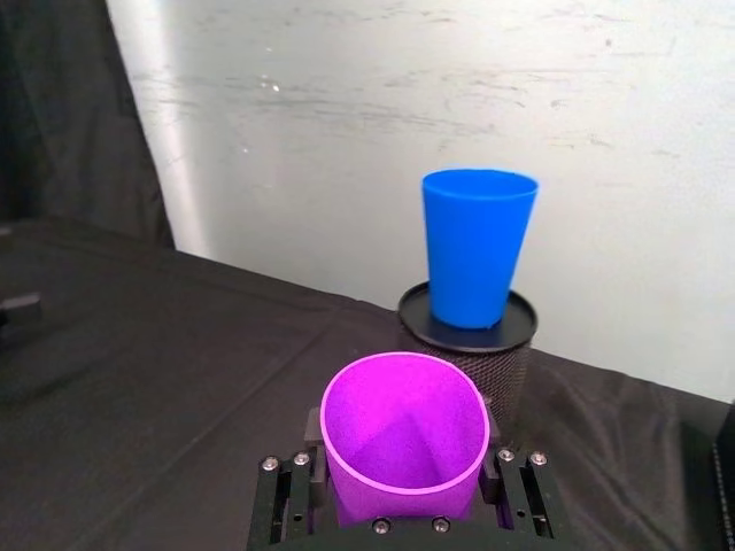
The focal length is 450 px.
Looking through the camera, the blue cup is about 22cm away.
The true width of the blue cup is 5cm.
Tip to tip, the blue cup measures about 9cm.
